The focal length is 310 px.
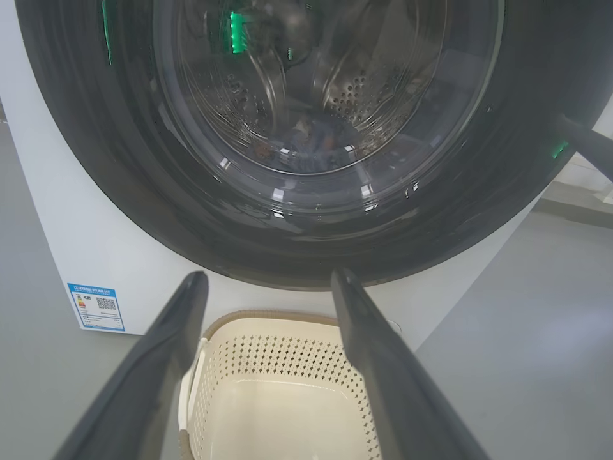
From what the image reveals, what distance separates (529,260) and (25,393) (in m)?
1.285

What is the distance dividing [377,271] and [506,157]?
6.83 inches

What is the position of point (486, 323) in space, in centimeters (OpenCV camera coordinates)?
(41.6, 21.7, 75.2)

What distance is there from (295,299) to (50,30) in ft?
1.335

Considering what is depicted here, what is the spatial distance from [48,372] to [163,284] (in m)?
0.230

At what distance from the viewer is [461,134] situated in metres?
0.308

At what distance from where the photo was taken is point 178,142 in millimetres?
294

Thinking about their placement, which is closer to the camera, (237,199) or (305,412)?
(237,199)

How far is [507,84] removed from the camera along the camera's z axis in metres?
0.274

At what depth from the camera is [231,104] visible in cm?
31.4

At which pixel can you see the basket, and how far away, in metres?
(279,383), 0.514 metres

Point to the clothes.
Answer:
(317, 137)

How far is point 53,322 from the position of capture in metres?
0.488

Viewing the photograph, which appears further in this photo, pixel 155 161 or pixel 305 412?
pixel 305 412

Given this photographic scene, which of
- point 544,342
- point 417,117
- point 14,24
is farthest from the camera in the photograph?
point 544,342

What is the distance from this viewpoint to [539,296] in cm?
89.3

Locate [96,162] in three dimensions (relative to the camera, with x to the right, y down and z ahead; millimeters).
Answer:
(-197, -63, 274)

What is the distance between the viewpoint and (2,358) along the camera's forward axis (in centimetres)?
42.5

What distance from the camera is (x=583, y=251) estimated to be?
3.838 feet

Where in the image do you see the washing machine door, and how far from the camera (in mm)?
[125, 160], 278 mm
